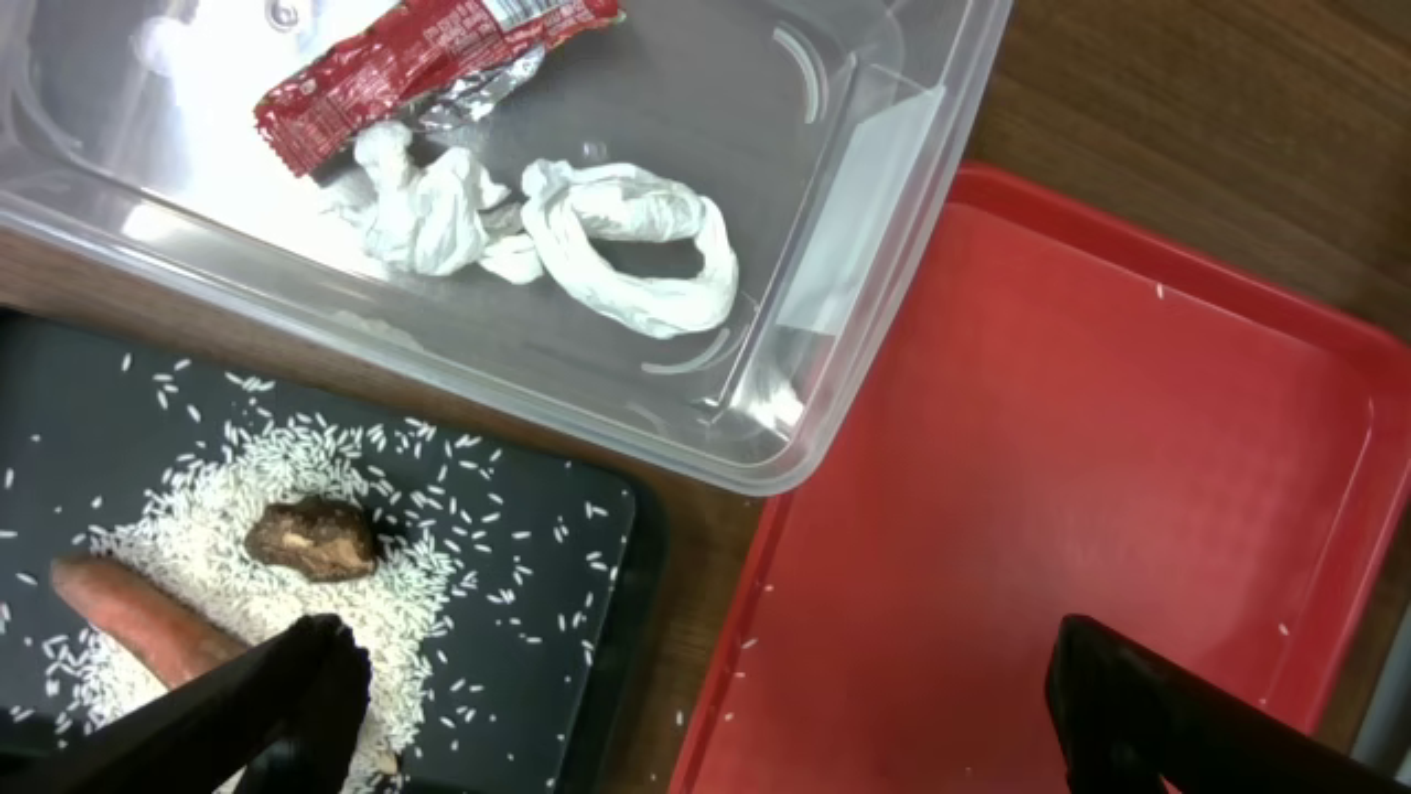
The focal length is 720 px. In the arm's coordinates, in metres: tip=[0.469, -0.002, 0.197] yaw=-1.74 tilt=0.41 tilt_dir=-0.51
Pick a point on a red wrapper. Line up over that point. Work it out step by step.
Red wrapper: at (419, 54)
Where the gripper would land: (639, 445)
Gap right in the picture ≈ -0.079 m
Gap up in the picture ≈ 0.143 m
Picture right, in the arm's axes = (cos(yaw), sin(yaw)) = (cos(-1.74), sin(-1.74)) = (-0.168, -0.986)
Picture up, in the arm's axes = (-sin(yaw), cos(yaw)) = (0.986, -0.168)
Move = gap right · picture right + gap up · picture up = -0.079 · (-0.168, -0.986) + 0.143 · (0.986, -0.168) = (0.154, 0.054) m
Target = tip + move = (0.469, -0.002) + (0.154, 0.054) = (0.623, 0.052) m
Distance to move = √(0.154² + 0.054²) = 0.163 m
Lined up already (within 0.02 m)? 0.163 ≥ 0.02, so no
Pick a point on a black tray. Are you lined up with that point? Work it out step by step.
Black tray: at (552, 596)
Where the gripper would land: (639, 445)
Gap right in the picture ≈ -0.036 m
Gap up in the picture ≈ -0.063 m
Picture right, in the arm's axes = (cos(yaw), sin(yaw)) = (cos(-1.74), sin(-1.74)) = (-0.168, -0.986)
Picture up, in the arm's axes = (-sin(yaw), cos(yaw)) = (0.986, -0.168)
Move = gap right · picture right + gap up · picture up = -0.036 · (-0.168, -0.986) + (-0.063) · (0.986, -0.168) = (-0.056, 0.046) m
Target = tip + move = (0.469, -0.002) + (-0.056, 0.046) = (0.413, 0.044) m
Distance to move = √((-0.056)² + 0.046²) = 0.072 m
Lined up (within 0.02 m)? 0.072 ≥ 0.02, so no
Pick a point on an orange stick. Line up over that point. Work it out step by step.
Orange stick: at (144, 618)
Where the gripper would land: (639, 445)
Gap right in the picture ≈ -0.179 m
Gap up in the picture ≈ -0.060 m
Picture right, in the arm's axes = (cos(yaw), sin(yaw)) = (cos(-1.74), sin(-1.74)) = (-0.168, -0.986)
Picture up, in the arm's axes = (-sin(yaw), cos(yaw)) = (0.986, -0.168)
Move = gap right · picture right + gap up · picture up = -0.179 · (-0.168, -0.986) + (-0.060) · (0.986, -0.168) = (-0.029, 0.187) m
Target = tip + move = (0.469, -0.002) + (-0.029, 0.187) = (0.440, 0.185) m
Distance to move = √((-0.029)² + 0.187²) = 0.189 m
Lined up already (within 0.02 m)? 0.189 ≥ 0.02, so no
